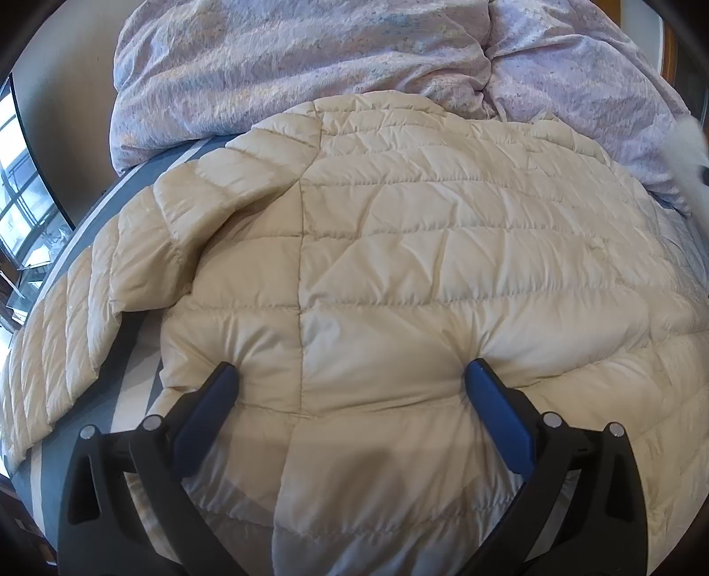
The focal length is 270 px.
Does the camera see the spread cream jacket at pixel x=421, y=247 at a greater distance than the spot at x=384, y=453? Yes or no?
yes
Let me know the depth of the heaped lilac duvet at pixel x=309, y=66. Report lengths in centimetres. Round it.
26cm
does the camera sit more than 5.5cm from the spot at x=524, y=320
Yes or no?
yes
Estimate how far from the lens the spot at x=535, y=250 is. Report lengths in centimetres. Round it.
13cm
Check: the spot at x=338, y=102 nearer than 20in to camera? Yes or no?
yes
